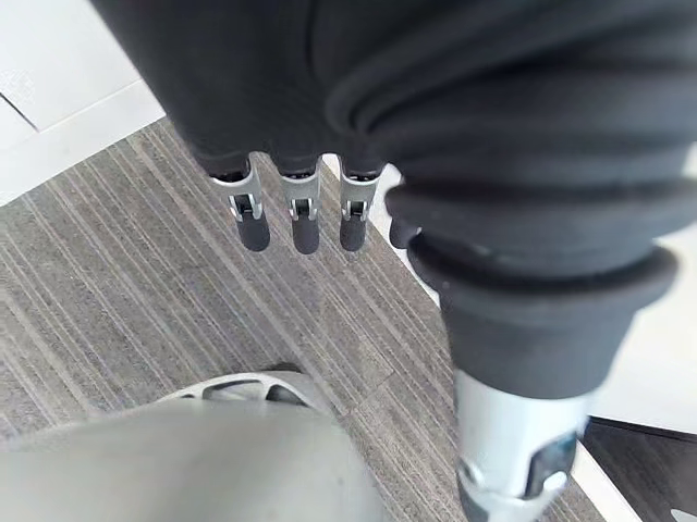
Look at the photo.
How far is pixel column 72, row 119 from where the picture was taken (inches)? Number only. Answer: 18.4
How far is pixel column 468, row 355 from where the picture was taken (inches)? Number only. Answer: 2.4
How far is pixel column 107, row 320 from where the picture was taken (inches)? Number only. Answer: 21.2
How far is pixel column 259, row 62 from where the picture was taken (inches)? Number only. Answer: 2.2
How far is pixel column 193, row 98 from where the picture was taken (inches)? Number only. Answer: 2.8
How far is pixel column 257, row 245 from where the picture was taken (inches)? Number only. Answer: 8.7
